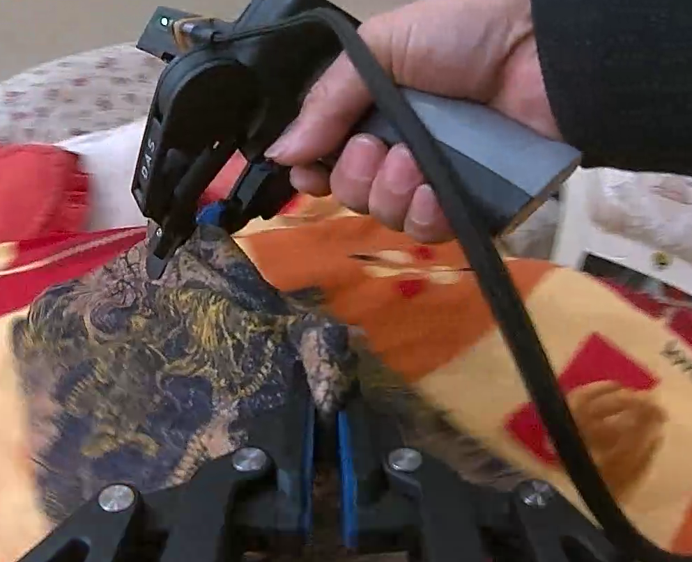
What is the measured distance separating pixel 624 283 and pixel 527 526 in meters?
0.693

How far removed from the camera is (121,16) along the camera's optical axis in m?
0.983

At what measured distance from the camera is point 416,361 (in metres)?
0.362

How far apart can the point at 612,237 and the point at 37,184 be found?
1.009 metres

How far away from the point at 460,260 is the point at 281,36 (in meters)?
0.452

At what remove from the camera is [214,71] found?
0.143 metres

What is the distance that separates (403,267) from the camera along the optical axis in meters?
0.471

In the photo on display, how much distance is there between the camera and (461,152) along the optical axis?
123 mm

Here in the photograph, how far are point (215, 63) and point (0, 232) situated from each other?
0.729 metres

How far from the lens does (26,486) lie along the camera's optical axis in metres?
0.210

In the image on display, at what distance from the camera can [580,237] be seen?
63.6cm

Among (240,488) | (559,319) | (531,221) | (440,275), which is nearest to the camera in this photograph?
(240,488)

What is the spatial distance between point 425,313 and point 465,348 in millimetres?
51

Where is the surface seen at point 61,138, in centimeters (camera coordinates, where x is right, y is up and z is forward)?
(-65.5, 32.6, 78.7)

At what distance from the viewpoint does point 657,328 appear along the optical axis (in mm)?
355

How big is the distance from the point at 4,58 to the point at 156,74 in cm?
55.4

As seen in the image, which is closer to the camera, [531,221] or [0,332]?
[0,332]

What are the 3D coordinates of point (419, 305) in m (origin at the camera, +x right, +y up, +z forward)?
(0.070, -0.024, 0.404)

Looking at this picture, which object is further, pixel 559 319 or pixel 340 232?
pixel 340 232

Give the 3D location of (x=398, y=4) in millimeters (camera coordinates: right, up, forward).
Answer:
(246, 1174, 1536)

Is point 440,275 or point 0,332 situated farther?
point 440,275

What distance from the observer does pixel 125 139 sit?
0.806 metres

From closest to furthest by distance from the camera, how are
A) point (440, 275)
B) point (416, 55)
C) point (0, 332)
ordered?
point (416, 55) → point (0, 332) → point (440, 275)
